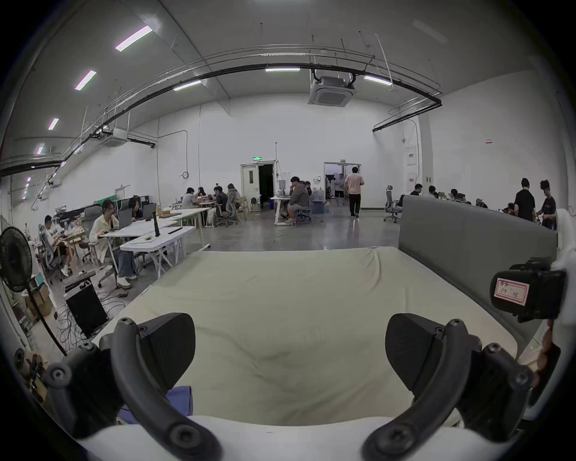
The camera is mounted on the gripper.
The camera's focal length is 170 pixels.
Operator: What's the camera depth reading for point (x=197, y=222)? I need it in feet.
Robot: 15.6 feet
Operator: How far is point (x=154, y=241) from where the picture was taken? I need it in feet.
Robot: 3.3 feet
Operator: Camera distance of point (x=206, y=139)? I need it in feet.
Robot: 20.7 feet
Operator: How far is point (x=144, y=235) from me, looking through this camera? I need it in feet.
Robot: 3.7 feet
Operator: How far off is point (x=312, y=121) from whoever took this picture? I need it in feet.
Robot: 20.4 feet
Operator: What's the distance between point (x=312, y=121) and point (x=144, y=235)? I need it in feet.
Robot: 23.8 feet
Operator: How far does the camera sit from point (x=421, y=130)? I need it in feet.
Robot: 16.5 feet
Operator: Work out how far point (x=261, y=347) is from the camera's viewpoint. I need it in feet.
Robot: 1.7 feet
